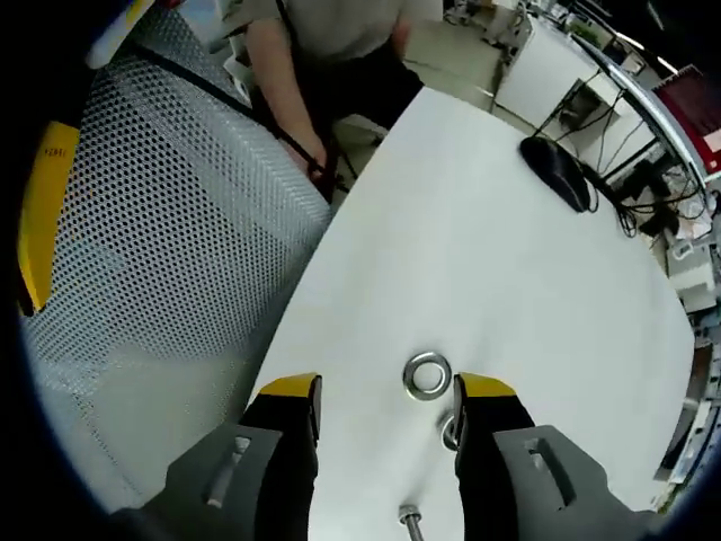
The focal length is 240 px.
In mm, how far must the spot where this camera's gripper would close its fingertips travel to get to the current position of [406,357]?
36

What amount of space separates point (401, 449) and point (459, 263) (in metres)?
0.15

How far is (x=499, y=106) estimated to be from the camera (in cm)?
146.6

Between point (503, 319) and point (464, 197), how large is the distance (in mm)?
111

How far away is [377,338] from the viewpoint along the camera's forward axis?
6.46 inches

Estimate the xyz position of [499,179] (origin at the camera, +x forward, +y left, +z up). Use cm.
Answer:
(20.7, -12.4, 9.2)

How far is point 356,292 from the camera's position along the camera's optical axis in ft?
0.56

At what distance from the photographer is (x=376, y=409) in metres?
0.15

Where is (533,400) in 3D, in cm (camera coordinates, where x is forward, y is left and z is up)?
(15.6, -14.0, -11.7)

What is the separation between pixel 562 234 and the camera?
0.20 m

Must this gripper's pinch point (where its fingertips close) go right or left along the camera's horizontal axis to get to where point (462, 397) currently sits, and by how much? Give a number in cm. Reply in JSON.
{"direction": "right", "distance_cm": 2.3}

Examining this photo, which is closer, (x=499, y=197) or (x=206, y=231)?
(x=206, y=231)

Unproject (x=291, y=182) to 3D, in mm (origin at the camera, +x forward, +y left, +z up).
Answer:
(145, 58, 59)

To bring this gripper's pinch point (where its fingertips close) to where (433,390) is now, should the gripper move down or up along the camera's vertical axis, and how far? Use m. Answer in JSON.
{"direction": "down", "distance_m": 0.033}

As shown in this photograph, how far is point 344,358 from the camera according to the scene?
0.16m

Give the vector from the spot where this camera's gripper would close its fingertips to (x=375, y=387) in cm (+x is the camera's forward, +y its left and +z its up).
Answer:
(2.8, 1.3, -2.8)

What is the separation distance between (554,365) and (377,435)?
170 millimetres

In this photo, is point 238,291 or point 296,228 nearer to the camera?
point 238,291

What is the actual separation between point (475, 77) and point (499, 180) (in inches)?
93.46

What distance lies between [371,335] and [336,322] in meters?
0.03

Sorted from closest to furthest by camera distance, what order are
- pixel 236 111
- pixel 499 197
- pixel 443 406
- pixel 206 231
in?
pixel 236 111 → pixel 206 231 → pixel 443 406 → pixel 499 197

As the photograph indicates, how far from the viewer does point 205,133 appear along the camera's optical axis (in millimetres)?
82

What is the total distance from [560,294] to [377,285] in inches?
7.02

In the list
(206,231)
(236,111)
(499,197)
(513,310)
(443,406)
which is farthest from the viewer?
(499,197)

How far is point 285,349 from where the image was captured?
0.517 feet

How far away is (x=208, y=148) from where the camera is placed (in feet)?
0.29
